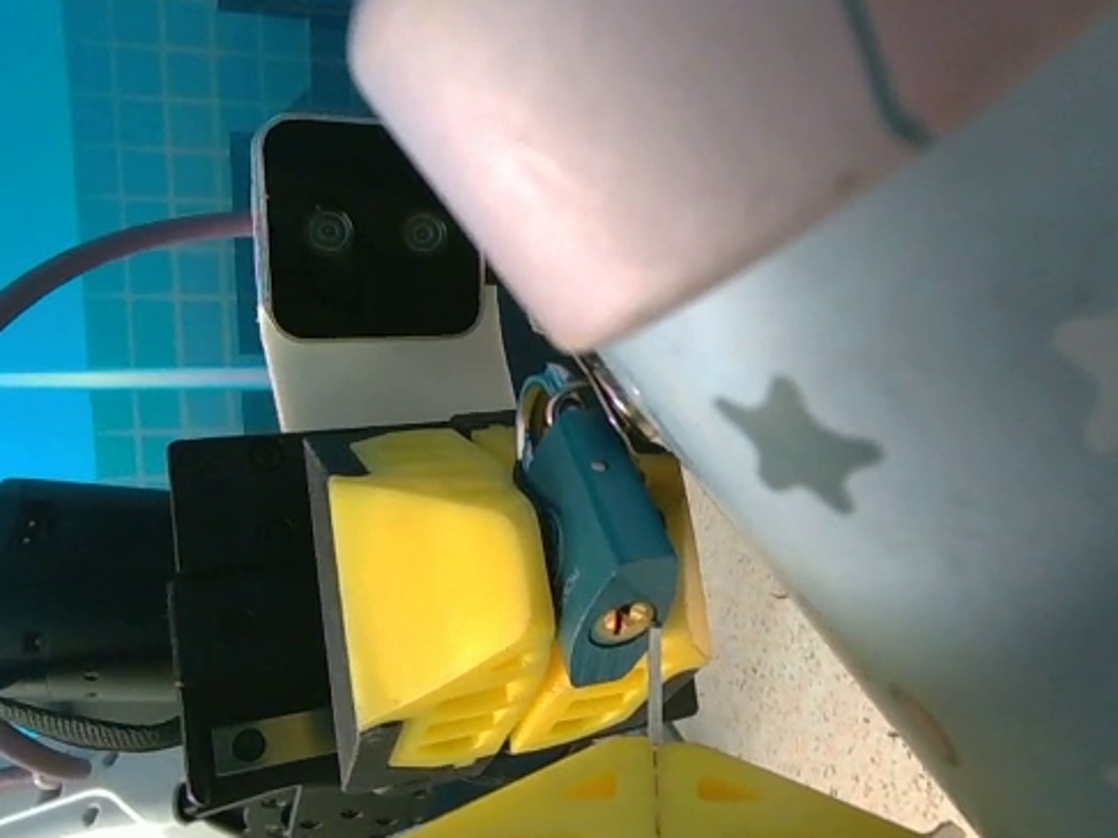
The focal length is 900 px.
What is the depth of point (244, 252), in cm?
71.5
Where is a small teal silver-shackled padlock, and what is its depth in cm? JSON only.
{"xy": [610, 555], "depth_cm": 10.6}
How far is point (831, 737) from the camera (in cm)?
35.4
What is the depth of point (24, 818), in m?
0.297
